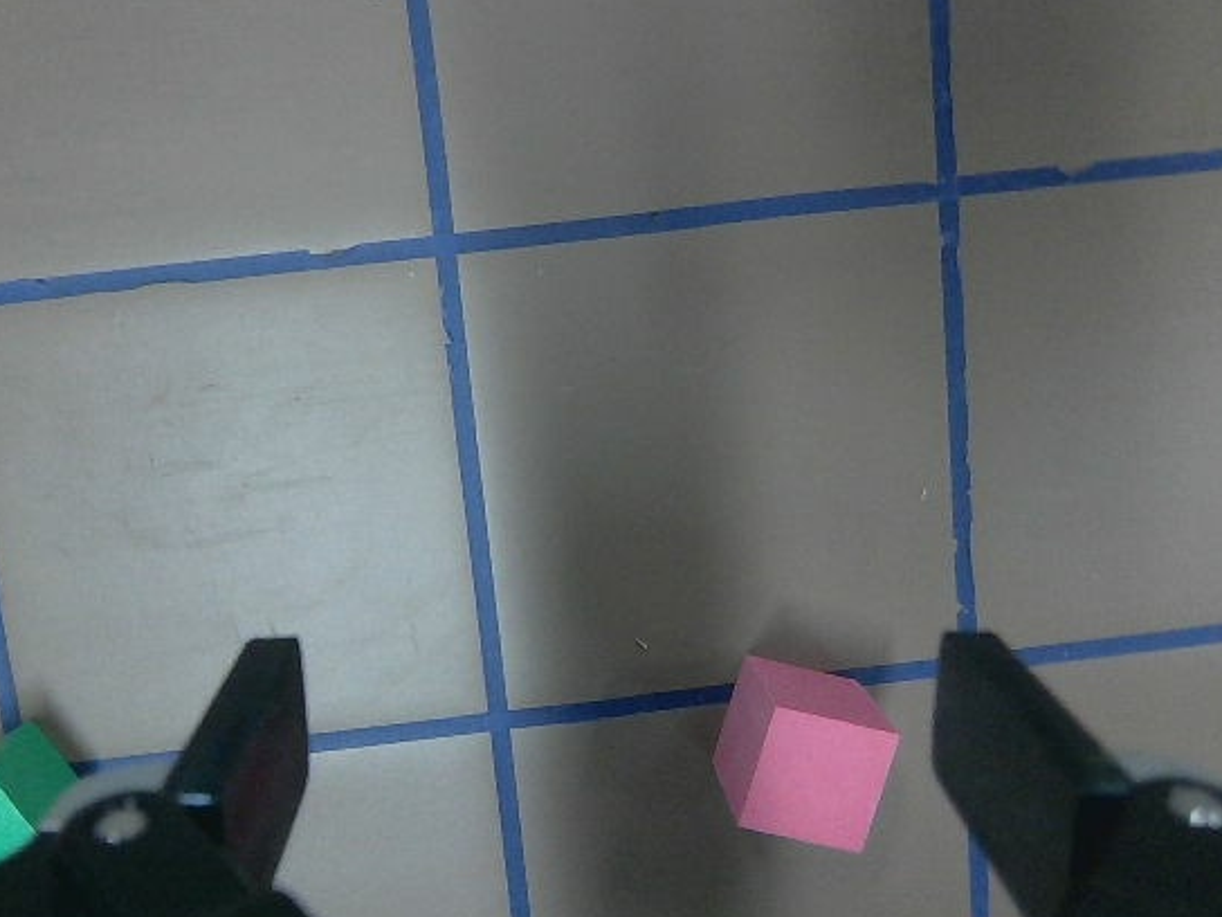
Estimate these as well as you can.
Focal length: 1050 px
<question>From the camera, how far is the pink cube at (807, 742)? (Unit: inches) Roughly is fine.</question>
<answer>It's 19 in away.</answer>
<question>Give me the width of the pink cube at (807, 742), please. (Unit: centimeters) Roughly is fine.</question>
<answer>It measures about 8 cm.</answer>
